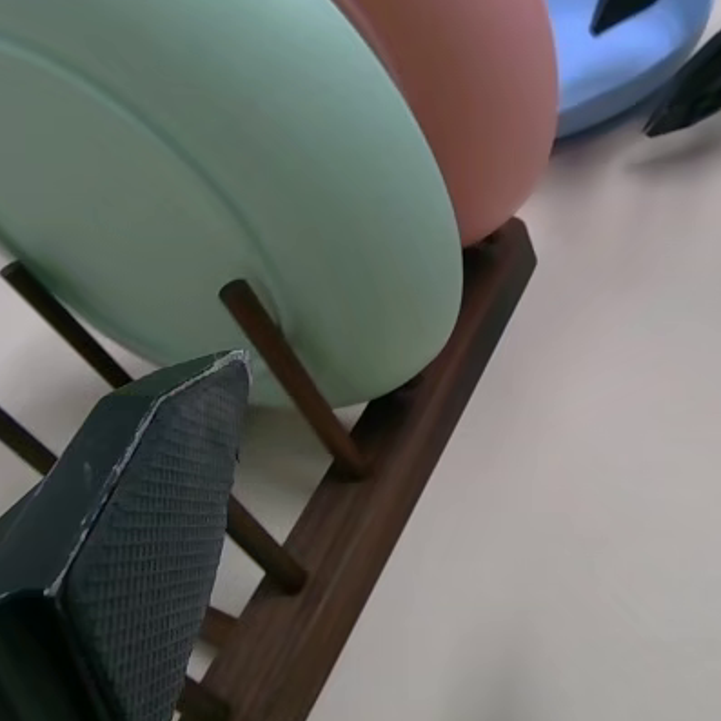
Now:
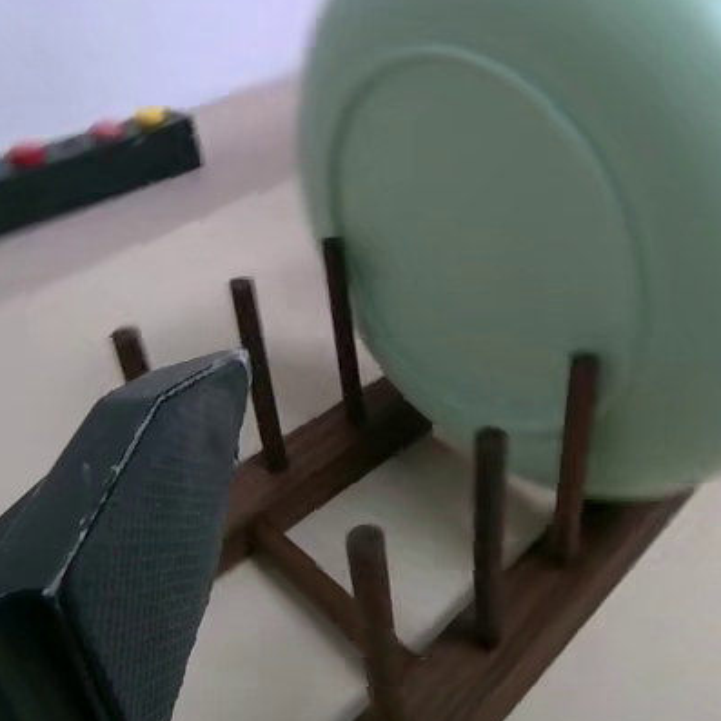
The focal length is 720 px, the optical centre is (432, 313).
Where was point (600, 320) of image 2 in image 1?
[233, 248]
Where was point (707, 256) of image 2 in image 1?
[254, 150]
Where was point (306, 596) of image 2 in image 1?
hidden
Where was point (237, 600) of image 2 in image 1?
hidden
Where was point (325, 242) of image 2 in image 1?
[16, 271]
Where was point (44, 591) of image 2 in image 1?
on the gripper
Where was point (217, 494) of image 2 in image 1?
on the gripper
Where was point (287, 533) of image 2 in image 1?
hidden
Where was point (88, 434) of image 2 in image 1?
on the gripper
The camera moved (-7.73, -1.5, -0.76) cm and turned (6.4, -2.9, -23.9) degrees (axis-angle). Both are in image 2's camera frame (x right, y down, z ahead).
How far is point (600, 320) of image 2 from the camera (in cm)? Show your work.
Match in image 1: (233, 248)
Lens distortion: small
Without the rotation = (233, 248) rotated by (-6.4, 2.9, 23.9) degrees = (298, 261)
Shift in x = 298 − 600 = -302 px
Pixels from centre = 298 − 432 = -134 px
Depth = (focal length × move right − pixels from centre × move ahead) ÷ shift = (720 × (-7.73) − (-134) × (-0.76)) ÷ (-302) = (-5565.6 − 101.84) ÷ (-302) = -5667.44 ÷ (-302) = 18.8 cm
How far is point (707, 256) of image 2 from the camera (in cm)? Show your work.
Match in image 1: (254, 150)
Lens distortion: small
Without the rotation = (254, 150) rotated by (-6.4, 2.9, 23.9) degrees = (357, 183)
Shift in x = 357 − 707 = -350 px
Pixels from centre = 357 − 432 = -75 px
Depth = (focal length × move right − pixels from centre × move ahead) ÷ shift = (720 × (-7.73) − (-75) × (-0.76)) ÷ (-350) = (-5565.6 − 57) ÷ (-350) = -5622.6 ÷ (-350) = 16.1 cm
